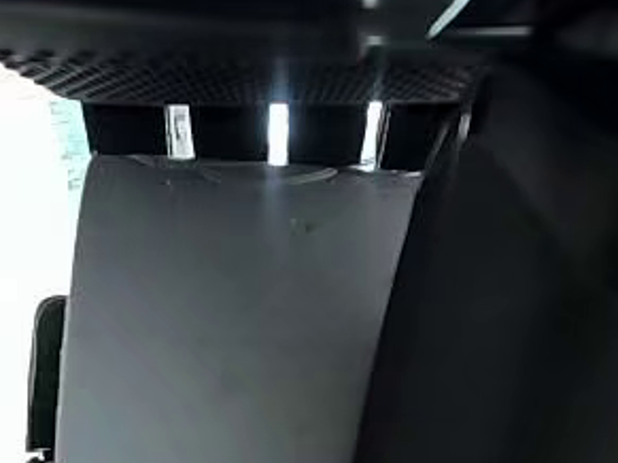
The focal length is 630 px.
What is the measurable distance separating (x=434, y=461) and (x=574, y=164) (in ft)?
0.09

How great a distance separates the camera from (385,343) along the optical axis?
0.215 feet

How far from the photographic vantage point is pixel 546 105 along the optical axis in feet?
0.17

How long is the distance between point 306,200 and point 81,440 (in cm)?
4.1

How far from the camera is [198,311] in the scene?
0.08m

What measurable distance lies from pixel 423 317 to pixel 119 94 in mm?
44

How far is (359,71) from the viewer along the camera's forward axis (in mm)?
62

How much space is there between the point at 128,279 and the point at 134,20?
3.4cm

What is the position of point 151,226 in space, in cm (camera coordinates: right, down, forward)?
(-2.0, -0.1, 8.0)

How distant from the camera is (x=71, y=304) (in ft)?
0.25

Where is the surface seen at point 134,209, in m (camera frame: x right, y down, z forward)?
(-0.022, -0.003, 0.080)

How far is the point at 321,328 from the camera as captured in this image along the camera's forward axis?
78 mm

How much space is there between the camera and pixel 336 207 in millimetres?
83

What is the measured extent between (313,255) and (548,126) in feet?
0.12

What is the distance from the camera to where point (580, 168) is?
0.05 m

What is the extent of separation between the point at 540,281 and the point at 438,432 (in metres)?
0.02

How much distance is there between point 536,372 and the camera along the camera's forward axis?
0.05m

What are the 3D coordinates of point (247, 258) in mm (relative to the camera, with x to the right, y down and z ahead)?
(-8, 4, 80)
